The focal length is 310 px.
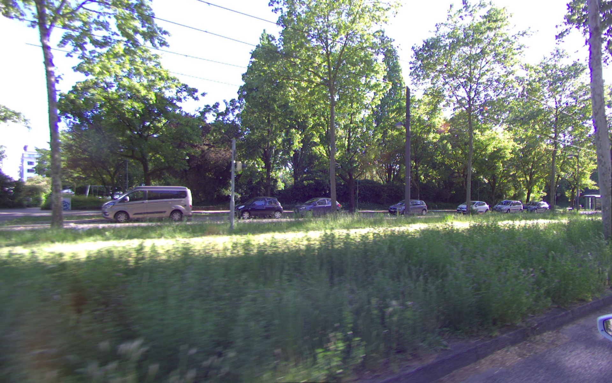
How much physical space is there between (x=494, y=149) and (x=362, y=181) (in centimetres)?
1577

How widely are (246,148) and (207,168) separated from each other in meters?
12.9

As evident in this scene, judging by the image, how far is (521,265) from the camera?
4.90m

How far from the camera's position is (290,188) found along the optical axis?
118 feet

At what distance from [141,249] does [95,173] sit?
2821 cm

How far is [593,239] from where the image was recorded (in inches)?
272

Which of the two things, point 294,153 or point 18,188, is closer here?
point 18,188

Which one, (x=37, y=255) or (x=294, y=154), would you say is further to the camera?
(x=294, y=154)

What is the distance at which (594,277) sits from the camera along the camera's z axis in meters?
4.09

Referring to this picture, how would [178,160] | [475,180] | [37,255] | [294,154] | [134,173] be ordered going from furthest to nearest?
[134,173], [475,180], [294,154], [178,160], [37,255]

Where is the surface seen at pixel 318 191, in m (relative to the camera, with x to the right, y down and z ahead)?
(1.20, -0.27, 37.03)

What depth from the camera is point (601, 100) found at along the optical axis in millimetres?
7305

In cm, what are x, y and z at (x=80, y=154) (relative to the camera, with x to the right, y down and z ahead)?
(-2009, -328, 2766)

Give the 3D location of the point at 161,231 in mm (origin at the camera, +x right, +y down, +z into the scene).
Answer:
(-5011, 1216, 10672)

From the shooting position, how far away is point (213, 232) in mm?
10862

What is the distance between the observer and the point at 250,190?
33.2 metres

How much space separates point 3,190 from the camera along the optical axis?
26586 mm

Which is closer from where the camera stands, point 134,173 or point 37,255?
point 37,255

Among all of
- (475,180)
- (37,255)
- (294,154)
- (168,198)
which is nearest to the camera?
(37,255)

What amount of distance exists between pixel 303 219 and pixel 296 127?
25.0 metres

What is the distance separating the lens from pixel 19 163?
40431 mm

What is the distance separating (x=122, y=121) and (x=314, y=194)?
22.3 metres

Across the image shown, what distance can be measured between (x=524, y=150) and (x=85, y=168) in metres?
53.9
